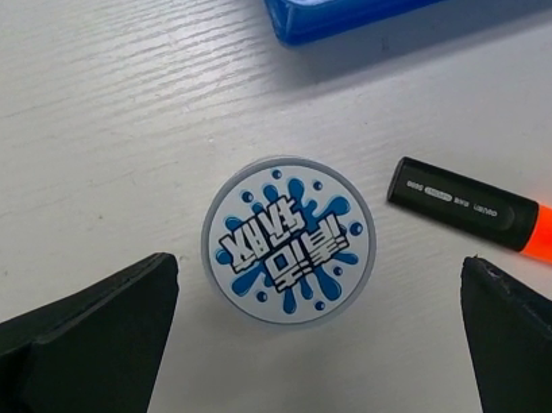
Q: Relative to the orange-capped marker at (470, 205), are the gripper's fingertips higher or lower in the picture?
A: lower
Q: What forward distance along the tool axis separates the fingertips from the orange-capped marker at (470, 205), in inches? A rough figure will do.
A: 3 inches
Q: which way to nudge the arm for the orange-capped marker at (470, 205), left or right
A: right
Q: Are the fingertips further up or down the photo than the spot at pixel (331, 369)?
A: up
